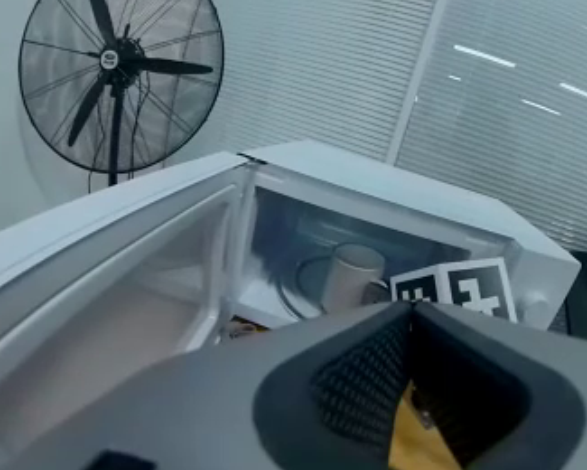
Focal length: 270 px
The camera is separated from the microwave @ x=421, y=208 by 292 mm.
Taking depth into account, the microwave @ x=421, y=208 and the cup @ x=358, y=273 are 139 mm apart.
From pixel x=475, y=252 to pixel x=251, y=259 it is 336 mm.
